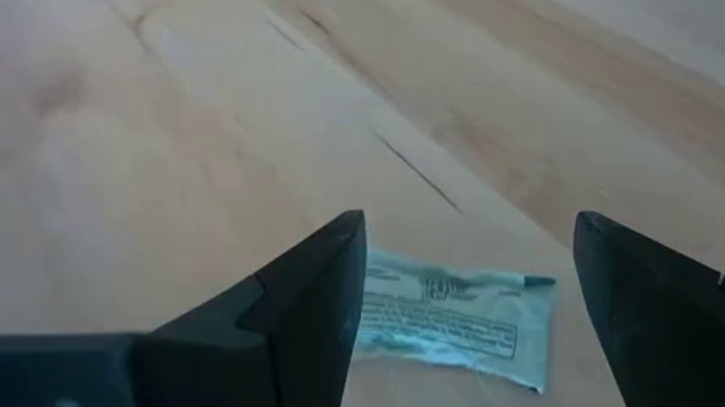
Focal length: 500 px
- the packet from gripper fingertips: 25 mm
